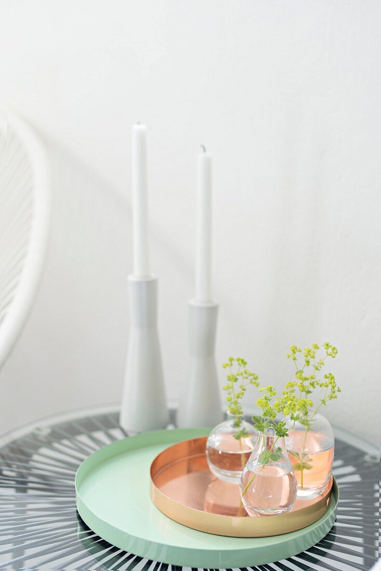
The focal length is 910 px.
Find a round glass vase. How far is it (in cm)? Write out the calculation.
Location: (268, 478)
Edges: (266, 515), (271, 430)
Apparent span = sqrt((271 - 266)**2 + (515 - 430)**2) = 85 px
True span ~ 10.1 cm
Depth = focal length * true span / apparent span = 910 * 10.1 / 85 = 108.1 cm
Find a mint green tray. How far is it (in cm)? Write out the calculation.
Location: (160, 533)
Edges: (75, 478), (295, 554)
Apparent span = sqrt((295 - 75)**2 + (554 - 478)**2) = 233 px
True span ~ 28.2 cm
Depth = focal length * true span / apparent span = 910 * 28.2 / 233 = 110.1 cm
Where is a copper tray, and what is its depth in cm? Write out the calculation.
Location: (219, 498)
Edges: (150, 475), (317, 520)
Apparent span = sqrt((317 - 150)**2 + (520 - 475)**2) = 173 px
True span ~ 21.5 cm
Depth = focal length * true span / apparent span = 910 * 21.5 / 173 = 113.1 cm
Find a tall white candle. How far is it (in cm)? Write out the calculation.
Location: (204, 229)
Edges: (202, 301), (204, 148)
Apparent span = sqrt((204 - 202)**2 + (301 - 148)**2) = 153 px
True span ~ 22.3 cm
Depth = focal length * true span / apparent span = 910 * 22.3 / 153 = 132.6 cm
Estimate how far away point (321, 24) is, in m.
1.332
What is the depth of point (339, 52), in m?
1.323
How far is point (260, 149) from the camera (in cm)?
144.2
